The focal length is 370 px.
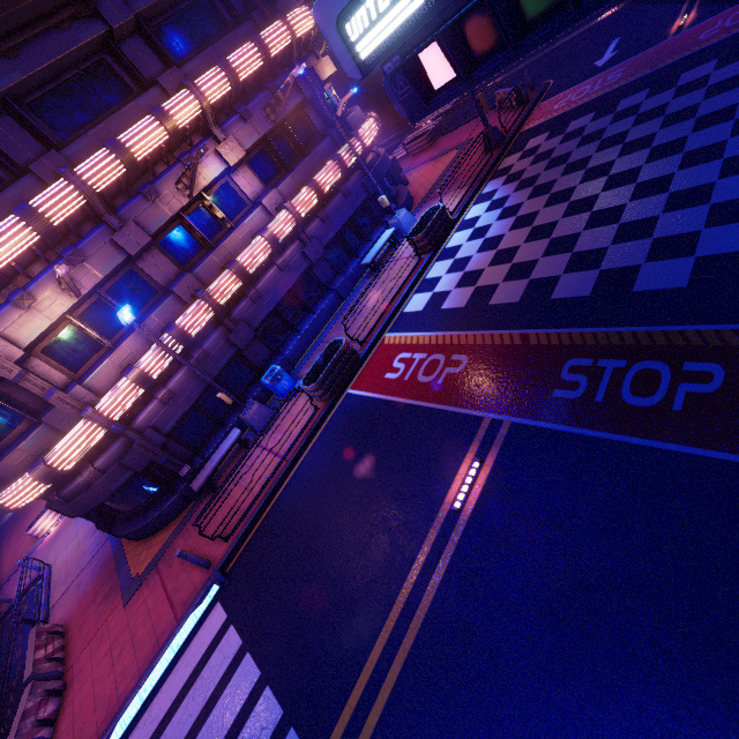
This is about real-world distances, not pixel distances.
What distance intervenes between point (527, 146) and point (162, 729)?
23.4 m

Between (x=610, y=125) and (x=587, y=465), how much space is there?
13.8 m

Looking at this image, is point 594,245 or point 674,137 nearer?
point 594,245

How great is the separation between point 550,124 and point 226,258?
15664mm

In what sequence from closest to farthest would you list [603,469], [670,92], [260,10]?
1. [603,469]
2. [670,92]
3. [260,10]

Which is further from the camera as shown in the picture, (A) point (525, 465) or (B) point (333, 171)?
(B) point (333, 171)

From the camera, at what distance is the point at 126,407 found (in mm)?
11703

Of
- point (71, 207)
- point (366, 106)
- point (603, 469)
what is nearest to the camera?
point (603, 469)

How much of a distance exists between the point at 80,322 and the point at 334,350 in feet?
26.6

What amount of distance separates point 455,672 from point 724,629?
11.6 ft

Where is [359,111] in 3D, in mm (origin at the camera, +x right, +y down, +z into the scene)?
(-484, -12714, 18203)

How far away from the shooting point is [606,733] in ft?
14.5

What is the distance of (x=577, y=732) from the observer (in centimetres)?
455

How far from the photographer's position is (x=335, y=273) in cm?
1770

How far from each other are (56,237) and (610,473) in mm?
14938

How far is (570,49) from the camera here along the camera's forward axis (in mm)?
22250

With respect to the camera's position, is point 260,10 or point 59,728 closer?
point 59,728

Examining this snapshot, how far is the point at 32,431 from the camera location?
11.0 meters

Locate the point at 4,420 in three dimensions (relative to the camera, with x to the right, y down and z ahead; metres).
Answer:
(-11.07, 1.56, 11.20)

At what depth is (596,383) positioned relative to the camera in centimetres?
737

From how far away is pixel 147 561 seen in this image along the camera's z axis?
510 inches

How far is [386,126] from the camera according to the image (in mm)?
43594

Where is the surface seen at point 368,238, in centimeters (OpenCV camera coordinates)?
(-3, -657, 1852)
